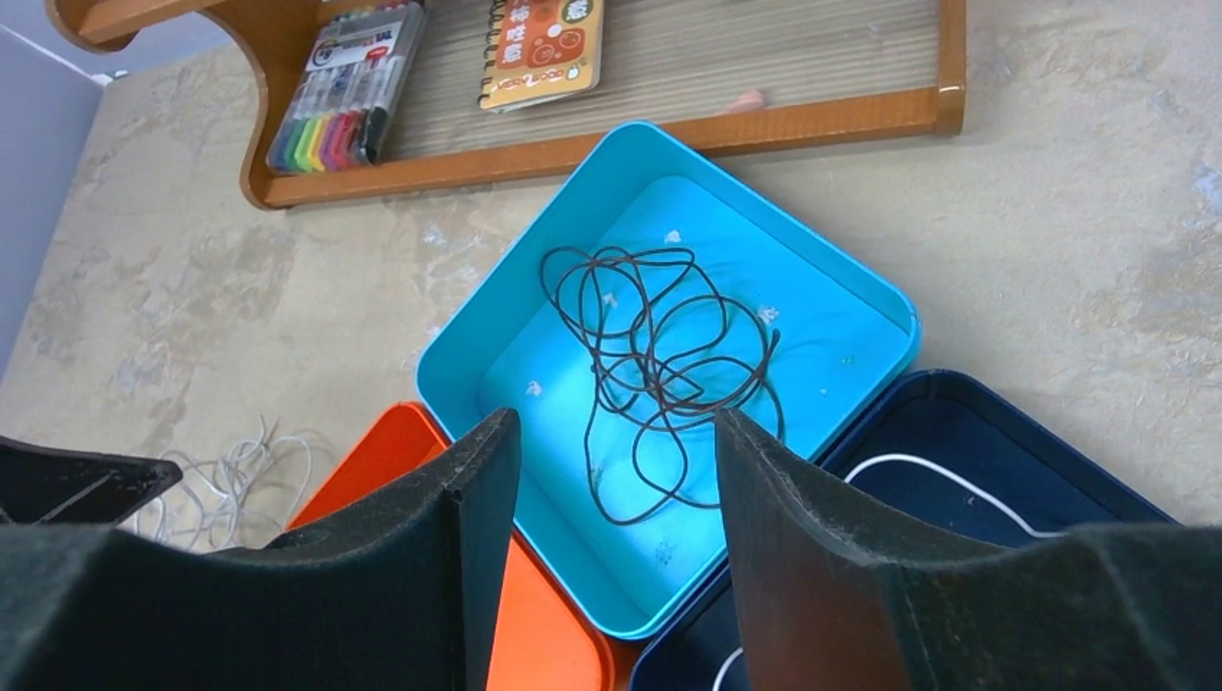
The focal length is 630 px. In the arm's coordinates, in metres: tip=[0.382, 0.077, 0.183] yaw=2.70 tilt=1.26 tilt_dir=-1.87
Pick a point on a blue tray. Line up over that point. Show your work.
Blue tray: at (647, 197)
Going straight down, the gripper lands at: (768, 495)
Gap right in the image ≈ -0.055 m
Gap up in the image ≈ 0.172 m
Image right, in the arm's axes = (cos(yaw), sin(yaw)) = (cos(2.70), sin(2.70)) = (-0.904, 0.427)
Image up, in the arm's axes = (-sin(yaw), cos(yaw)) = (-0.427, -0.904)
Move = gap right × image right + gap up × image up = -0.055 × (-0.904, 0.427) + 0.172 × (-0.427, -0.904) = (-0.024, -0.179) m
New position = tip + move = (0.382, 0.077) + (-0.024, -0.179) = (0.358, -0.102) m
Length of the move = √((-0.024)² + (-0.179)²) = 0.181 m
Lined up before moving (within 0.02 m)? 0.181 ≥ 0.02, so no
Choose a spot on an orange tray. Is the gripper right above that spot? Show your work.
Orange tray: at (549, 648)
Going straight down, the gripper lands at: (768, 495)
Gap right in the image ≈ -0.118 m
Gap up in the image ≈ -0.071 m
Image right, in the arm's axes = (cos(yaw), sin(yaw)) = (cos(2.70), sin(2.70)) = (-0.904, 0.427)
Image up, in the arm's axes = (-sin(yaw), cos(yaw)) = (-0.427, -0.904)
Move = gap right × image right + gap up × image up = -0.118 × (-0.904, 0.427) + (-0.071) × (-0.427, -0.904) = (0.137, 0.014) m
New position = tip + move = (0.382, 0.077) + (0.137, 0.014) = (0.519, 0.091) m
Length of the move = √(0.137² + 0.014²) = 0.138 m
Lined up (within 0.02 m)? 0.138 ≥ 0.02, so no
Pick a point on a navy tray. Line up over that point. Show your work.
Navy tray: at (935, 418)
Going straight down, the gripper lands at: (768, 495)
Gap right in the image ≈ 0.076 m
Gap up in the image ≈ 0.029 m
Image right, in the arm's axes = (cos(yaw), sin(yaw)) = (cos(2.70), sin(2.70)) = (-0.904, 0.427)
Image up, in the arm's axes = (-sin(yaw), cos(yaw)) = (-0.427, -0.904)
Move = gap right × image right + gap up × image up = 0.076 × (-0.904, 0.427) + 0.029 × (-0.427, -0.904) = (-0.081, 0.006) m
New position = tip + move = (0.382, 0.077) + (-0.081, 0.006) = (0.301, 0.083) m
Length of the move = √((-0.081)² + 0.006²) = 0.081 m
Lined up before moving (within 0.02 m)? 0.081 ≥ 0.02, so no
